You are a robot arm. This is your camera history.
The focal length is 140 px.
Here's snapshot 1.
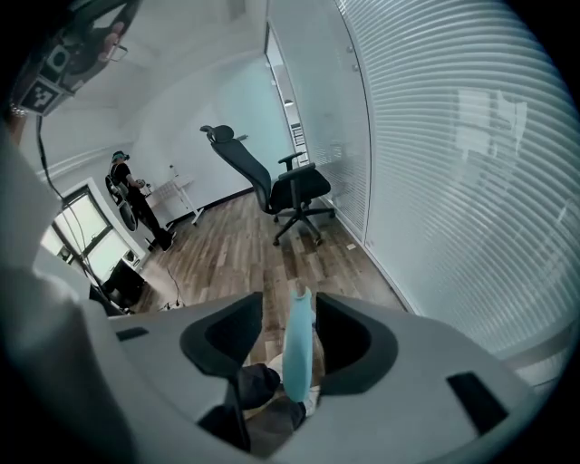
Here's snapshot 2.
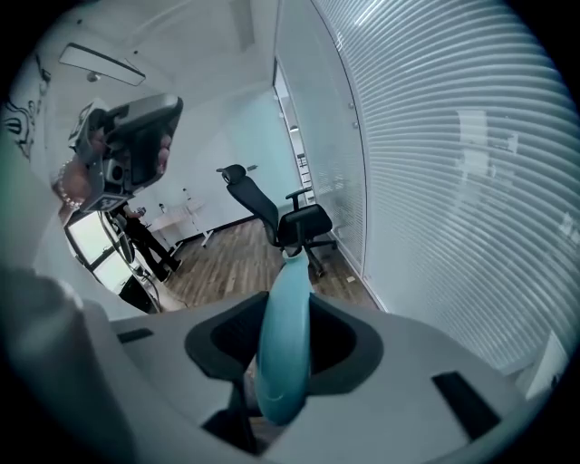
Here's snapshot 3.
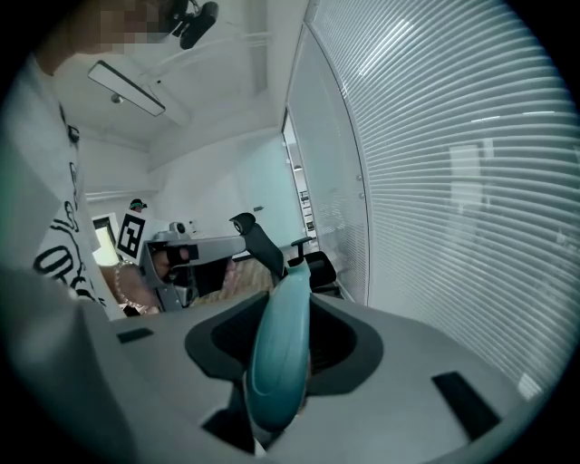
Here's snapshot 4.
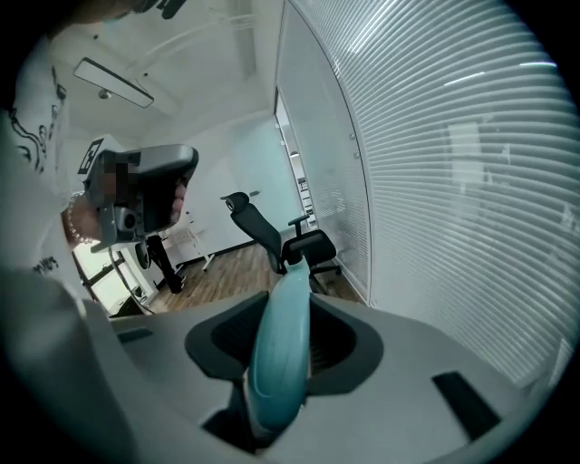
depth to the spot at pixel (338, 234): 1.2 metres
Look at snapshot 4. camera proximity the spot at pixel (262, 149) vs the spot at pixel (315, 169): the spot at pixel (315, 169)
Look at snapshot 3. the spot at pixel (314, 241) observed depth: 2.9 metres
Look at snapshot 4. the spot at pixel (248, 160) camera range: 2.3 metres
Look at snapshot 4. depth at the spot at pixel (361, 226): 0.8 metres
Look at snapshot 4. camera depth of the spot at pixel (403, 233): 0.5 metres
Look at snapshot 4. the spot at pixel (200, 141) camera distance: 2.1 metres
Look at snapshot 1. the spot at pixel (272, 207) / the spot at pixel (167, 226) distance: 3.0 metres
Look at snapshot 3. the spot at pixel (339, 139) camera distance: 0.7 metres
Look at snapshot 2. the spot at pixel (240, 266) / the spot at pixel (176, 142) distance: 2.7 metres
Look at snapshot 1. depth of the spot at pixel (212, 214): 2.3 metres
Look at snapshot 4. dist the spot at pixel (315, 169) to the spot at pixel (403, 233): 1.0 metres
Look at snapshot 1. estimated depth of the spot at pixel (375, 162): 0.6 metres
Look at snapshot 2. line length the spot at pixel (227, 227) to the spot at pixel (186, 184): 1.3 metres
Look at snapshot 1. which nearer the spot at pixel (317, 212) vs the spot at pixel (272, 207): the spot at pixel (272, 207)
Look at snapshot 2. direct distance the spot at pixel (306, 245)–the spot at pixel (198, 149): 2.6 metres
